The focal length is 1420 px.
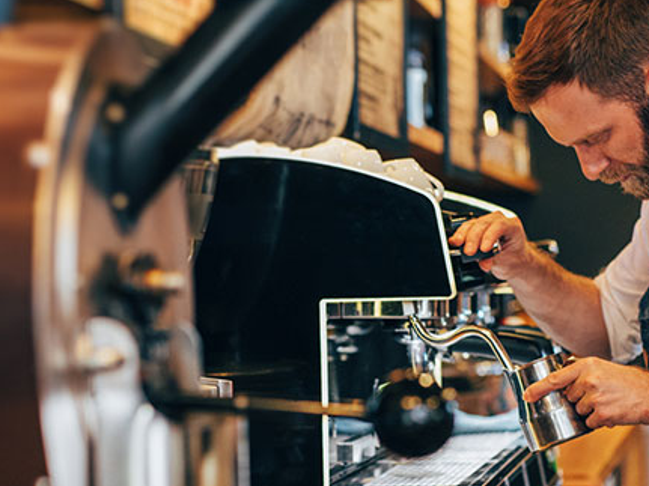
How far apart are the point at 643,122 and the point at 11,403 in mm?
1402

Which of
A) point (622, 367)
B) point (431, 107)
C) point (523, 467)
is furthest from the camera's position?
point (431, 107)

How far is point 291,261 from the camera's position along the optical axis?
1.91 metres

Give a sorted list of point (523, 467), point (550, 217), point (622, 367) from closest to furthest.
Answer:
point (622, 367), point (523, 467), point (550, 217)

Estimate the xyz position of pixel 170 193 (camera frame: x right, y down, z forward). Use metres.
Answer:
(-0.11, -0.04, 1.06)

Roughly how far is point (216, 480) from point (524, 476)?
1330 mm

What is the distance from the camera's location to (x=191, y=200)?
1.35 meters

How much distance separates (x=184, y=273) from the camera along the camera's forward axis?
1067 mm

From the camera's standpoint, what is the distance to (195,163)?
58.6 inches

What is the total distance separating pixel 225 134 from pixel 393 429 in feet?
2.39

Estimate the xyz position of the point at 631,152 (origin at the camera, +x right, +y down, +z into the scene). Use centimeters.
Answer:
(45, -13, 210)

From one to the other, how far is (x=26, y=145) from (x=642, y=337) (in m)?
1.52

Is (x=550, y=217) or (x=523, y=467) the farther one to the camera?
(x=550, y=217)

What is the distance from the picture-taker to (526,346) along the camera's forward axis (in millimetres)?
2464

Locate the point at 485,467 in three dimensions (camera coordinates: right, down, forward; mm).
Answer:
(244, 340, 2137)

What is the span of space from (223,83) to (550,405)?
104cm

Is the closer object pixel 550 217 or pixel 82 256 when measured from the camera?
pixel 82 256

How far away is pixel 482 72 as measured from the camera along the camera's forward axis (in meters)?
4.66

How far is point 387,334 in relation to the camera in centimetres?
213

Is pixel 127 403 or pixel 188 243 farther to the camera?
pixel 188 243

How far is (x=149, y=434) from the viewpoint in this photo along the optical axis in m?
0.94

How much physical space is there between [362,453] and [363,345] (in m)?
0.17

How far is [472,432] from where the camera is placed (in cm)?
266
